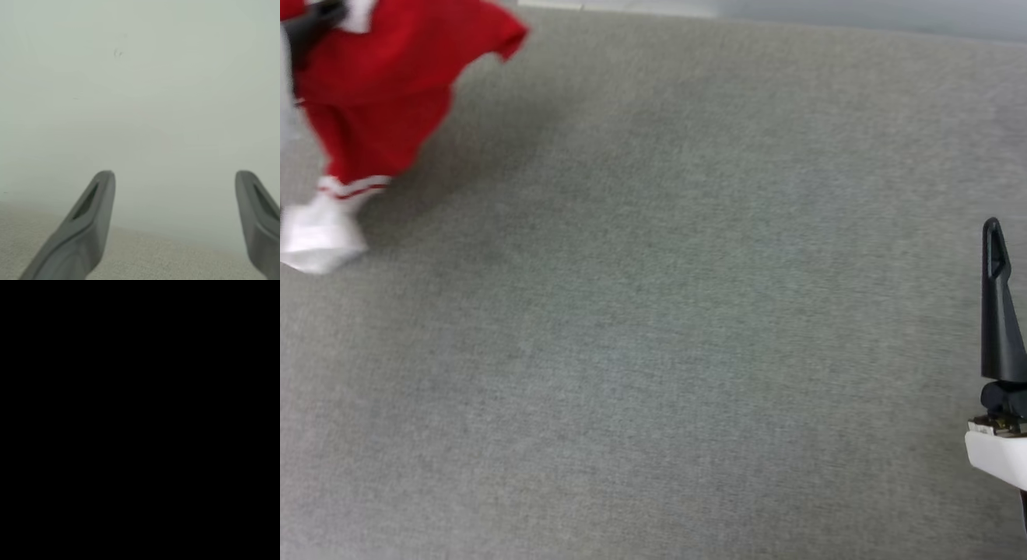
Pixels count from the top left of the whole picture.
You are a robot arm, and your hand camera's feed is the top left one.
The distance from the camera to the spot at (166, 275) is 32.6cm.
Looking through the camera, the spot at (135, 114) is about 59.7cm away.
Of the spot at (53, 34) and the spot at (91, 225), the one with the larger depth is the spot at (53, 34).
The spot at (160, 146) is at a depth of 58.4cm.
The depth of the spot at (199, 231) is 58.2cm.
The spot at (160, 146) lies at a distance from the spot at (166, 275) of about 29.4cm.
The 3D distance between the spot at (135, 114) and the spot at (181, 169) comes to 13.9cm.
